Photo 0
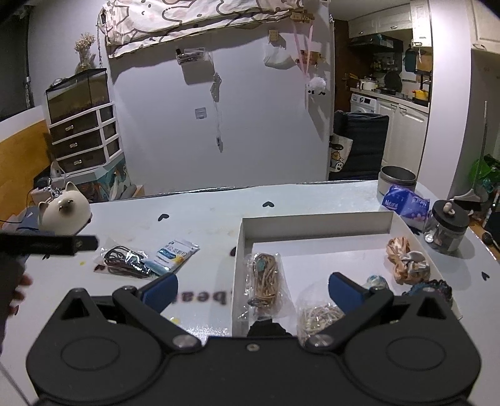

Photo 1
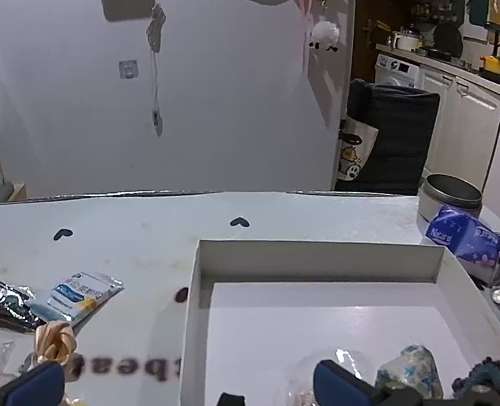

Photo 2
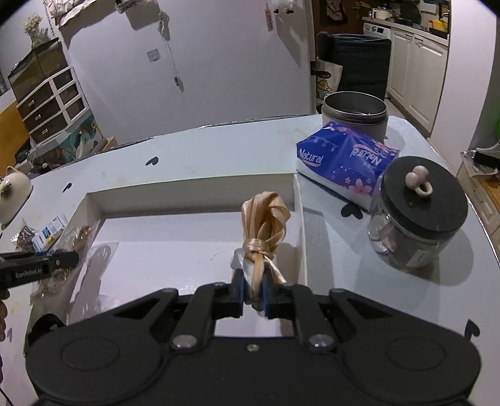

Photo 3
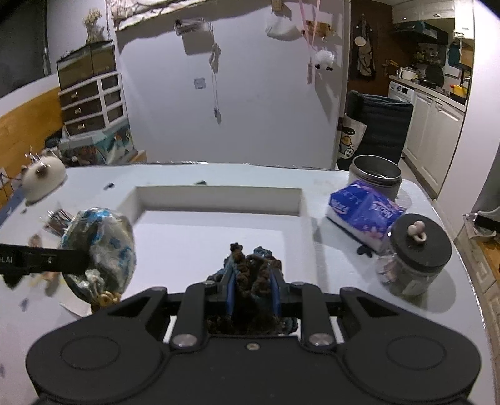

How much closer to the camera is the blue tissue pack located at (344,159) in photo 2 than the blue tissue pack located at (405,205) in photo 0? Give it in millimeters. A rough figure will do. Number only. 195
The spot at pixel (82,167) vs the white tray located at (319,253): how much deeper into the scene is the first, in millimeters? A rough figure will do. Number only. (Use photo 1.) 761
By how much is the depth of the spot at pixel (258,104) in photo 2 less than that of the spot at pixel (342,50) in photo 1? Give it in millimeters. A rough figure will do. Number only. 152
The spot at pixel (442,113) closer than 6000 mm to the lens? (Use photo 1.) yep
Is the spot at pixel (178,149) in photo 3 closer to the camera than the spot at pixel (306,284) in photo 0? nope
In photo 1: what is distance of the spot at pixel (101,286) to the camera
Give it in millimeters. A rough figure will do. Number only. 411
